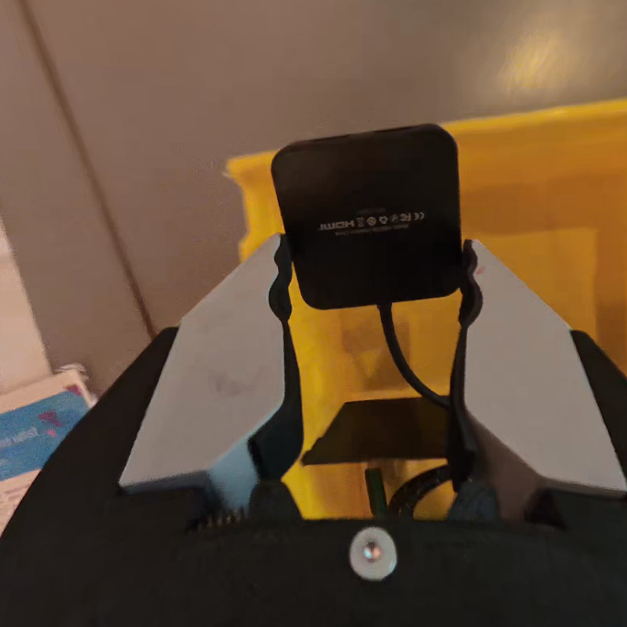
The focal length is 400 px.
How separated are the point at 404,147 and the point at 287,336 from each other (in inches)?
2.88

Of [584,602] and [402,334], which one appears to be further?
[402,334]

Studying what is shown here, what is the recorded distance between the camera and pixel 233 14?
0.253m

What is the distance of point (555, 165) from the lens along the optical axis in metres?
0.184

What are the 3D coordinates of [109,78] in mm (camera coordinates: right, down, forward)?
(-137, -166, 287)

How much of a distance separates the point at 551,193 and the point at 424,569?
237 mm

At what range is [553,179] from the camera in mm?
209

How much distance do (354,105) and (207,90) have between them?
0.101 meters

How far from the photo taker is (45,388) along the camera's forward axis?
35.0cm

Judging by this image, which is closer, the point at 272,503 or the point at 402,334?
the point at 272,503

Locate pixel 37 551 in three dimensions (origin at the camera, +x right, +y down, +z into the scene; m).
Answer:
(-0.036, 0.031, 0.064)

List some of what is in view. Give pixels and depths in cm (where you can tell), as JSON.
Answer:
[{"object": "thin black cable", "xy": [398, 356]}, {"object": "switch", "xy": [365, 215], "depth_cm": 13.2}]

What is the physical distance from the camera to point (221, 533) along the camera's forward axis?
0.189 ft

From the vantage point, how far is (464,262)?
115 mm

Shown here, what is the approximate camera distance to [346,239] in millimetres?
137

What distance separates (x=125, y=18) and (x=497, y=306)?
12.59 inches

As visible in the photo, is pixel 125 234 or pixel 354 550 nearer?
pixel 354 550

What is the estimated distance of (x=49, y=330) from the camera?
0.342 m
